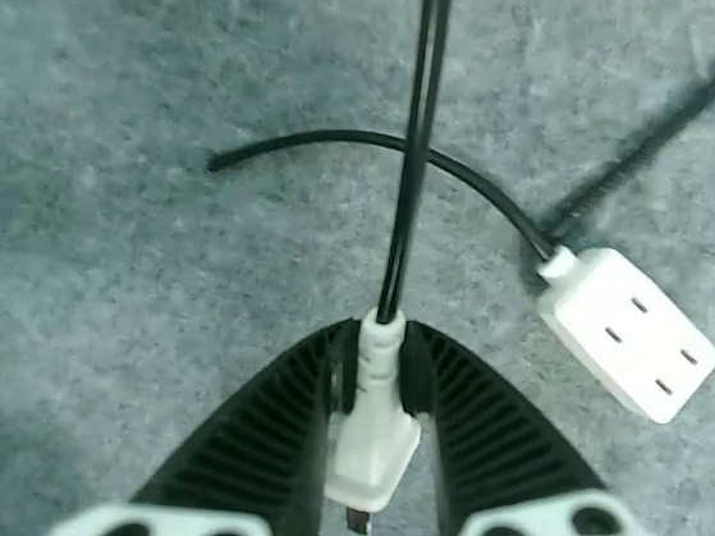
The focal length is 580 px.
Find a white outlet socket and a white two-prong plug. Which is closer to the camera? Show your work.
White outlet socket: pixel (627, 331), depth ~ 16.5 cm
White two-prong plug: pixel (371, 440), depth ~ 12.0 cm
Compare the depths: 12.0 < 16.5
Answer: white two-prong plug
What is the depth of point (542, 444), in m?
0.090
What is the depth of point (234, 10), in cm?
18.6
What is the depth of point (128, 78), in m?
0.193
